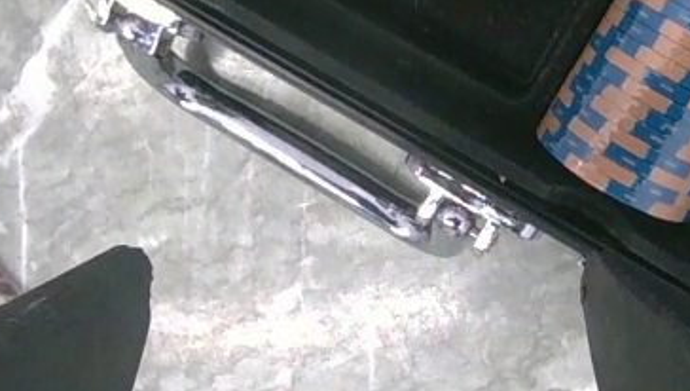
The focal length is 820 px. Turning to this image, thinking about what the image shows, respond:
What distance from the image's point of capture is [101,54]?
25.2 centimetres

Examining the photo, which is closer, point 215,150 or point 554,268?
point 554,268

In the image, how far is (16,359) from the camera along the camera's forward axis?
0.101 meters

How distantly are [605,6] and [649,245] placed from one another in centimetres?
5.4

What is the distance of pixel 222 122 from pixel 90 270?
11.0cm

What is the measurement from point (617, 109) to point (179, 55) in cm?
13.3

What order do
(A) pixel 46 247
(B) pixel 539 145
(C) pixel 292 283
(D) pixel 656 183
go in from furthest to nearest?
1. (A) pixel 46 247
2. (C) pixel 292 283
3. (B) pixel 539 145
4. (D) pixel 656 183

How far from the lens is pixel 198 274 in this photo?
263 millimetres

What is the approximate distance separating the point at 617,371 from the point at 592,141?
0.188 ft

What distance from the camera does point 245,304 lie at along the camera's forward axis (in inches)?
10.25

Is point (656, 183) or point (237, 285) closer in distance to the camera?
point (656, 183)

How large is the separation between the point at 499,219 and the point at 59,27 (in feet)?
0.495

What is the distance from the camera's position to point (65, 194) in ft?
0.889

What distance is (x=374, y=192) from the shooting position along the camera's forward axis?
0.748 feet

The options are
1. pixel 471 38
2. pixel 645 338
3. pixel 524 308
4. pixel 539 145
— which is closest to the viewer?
pixel 645 338

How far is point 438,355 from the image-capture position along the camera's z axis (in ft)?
0.798

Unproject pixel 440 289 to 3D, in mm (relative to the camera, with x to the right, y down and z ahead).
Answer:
(28, 27, 238)

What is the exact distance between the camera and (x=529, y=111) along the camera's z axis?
189 millimetres

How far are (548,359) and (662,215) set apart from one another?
7.8 centimetres

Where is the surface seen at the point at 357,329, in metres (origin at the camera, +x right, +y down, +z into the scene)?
(0.004, 0.040, 0.250)

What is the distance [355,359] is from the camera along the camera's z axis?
0.253 m

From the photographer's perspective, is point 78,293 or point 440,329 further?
point 440,329

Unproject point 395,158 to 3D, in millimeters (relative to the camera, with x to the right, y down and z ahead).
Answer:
(14, -10, 230)
